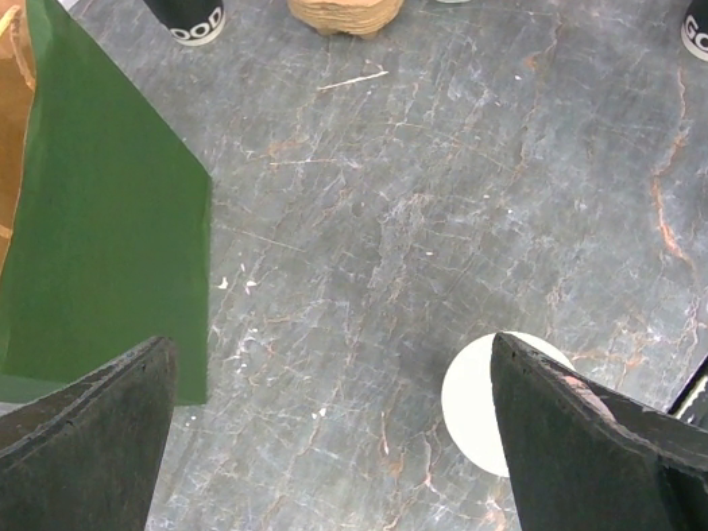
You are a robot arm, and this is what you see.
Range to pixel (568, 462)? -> 9.8 centimetres
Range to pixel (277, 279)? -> 51.7 centimetres
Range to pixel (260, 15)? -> 59.8 centimetres
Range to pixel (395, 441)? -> 46.9 centimetres
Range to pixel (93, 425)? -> 9.6 centimetres
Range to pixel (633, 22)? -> 55.5 centimetres
